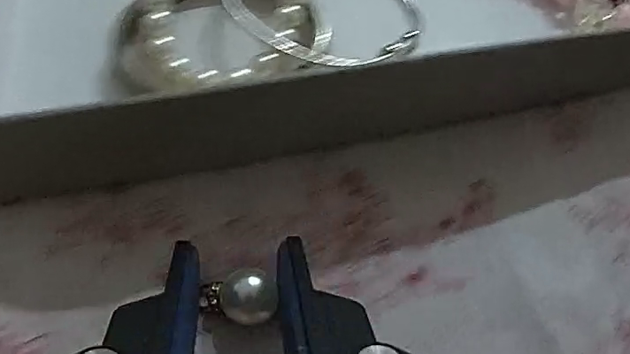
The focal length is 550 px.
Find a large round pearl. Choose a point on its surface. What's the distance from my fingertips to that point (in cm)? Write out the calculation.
Where the fingertips would meet: at (237, 263), depth ≈ 13.1 cm
Large round pearl: at (247, 297), depth ≈ 11.9 cm
Ahead = object depth - fingertip depth = 11.9 - 13.1 = -1.2 cm
Right of the fingertips ≈ 0.2 cm
Down from the fingertips ≈ 0.5 cm
Distance = sqrt(ahead^2 + right^2 + down^2) = sqrt((-1.2)^2 + 0.2^2 + 0.5^2) = 1.3 cm
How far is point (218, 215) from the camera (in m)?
0.140
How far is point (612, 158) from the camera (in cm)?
14.7
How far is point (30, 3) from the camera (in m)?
0.199
